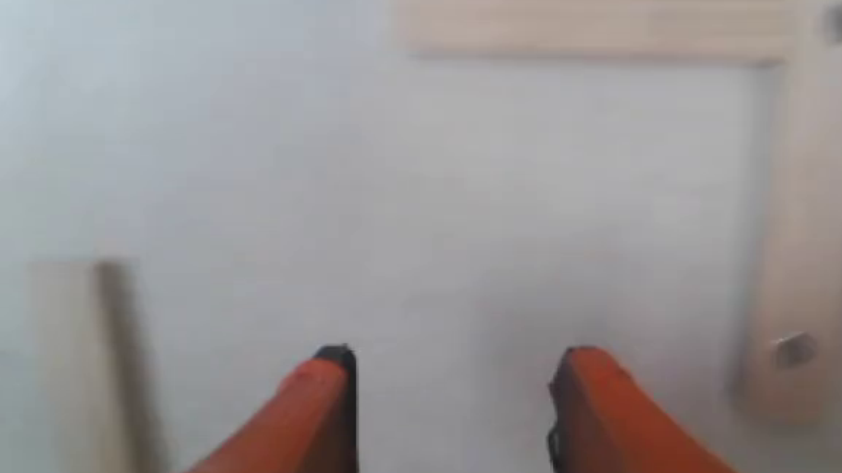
Input: Is the gripper pointing at the plain stick at (590, 15) tightly enough, meaning within 4 centimetres?
Output: No
Input: How much reach is still needed along the approach axis to get level with the plain stick at (590, 15)? Roughly is fine. Spell it out.
Output: Six centimetres
